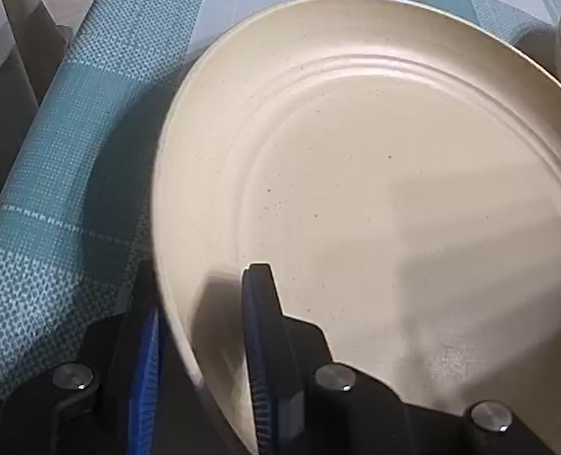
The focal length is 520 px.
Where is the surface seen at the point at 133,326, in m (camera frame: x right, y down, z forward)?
(-0.028, 0.020, 0.096)

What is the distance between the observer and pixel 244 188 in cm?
15.7

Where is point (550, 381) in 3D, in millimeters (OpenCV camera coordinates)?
(96, 57, 159)

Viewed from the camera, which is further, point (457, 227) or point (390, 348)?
point (457, 227)

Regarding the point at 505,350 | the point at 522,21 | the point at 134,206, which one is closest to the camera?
the point at 134,206

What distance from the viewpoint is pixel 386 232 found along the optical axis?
167 millimetres

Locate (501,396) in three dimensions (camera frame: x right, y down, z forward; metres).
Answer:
(0.073, 0.057, 0.151)

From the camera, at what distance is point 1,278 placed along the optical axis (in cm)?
11.7

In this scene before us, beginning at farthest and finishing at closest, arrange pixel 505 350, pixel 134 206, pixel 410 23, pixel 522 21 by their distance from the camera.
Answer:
1. pixel 522 21
2. pixel 410 23
3. pixel 505 350
4. pixel 134 206

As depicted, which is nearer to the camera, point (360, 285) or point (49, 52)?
point (360, 285)

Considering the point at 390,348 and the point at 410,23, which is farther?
the point at 410,23

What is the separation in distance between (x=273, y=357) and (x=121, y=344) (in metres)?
0.028

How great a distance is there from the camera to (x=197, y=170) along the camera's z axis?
0.147 metres

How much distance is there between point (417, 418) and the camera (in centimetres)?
8.0

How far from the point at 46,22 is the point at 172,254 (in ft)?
1.206

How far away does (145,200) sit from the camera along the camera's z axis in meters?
0.142

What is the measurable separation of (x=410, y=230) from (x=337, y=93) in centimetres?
5.9

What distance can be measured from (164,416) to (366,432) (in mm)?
63

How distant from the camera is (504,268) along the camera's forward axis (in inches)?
6.90

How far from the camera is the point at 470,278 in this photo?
0.554 feet

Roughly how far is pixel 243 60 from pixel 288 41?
0.073 feet

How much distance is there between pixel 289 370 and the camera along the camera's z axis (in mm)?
87

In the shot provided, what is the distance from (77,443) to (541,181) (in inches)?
7.79
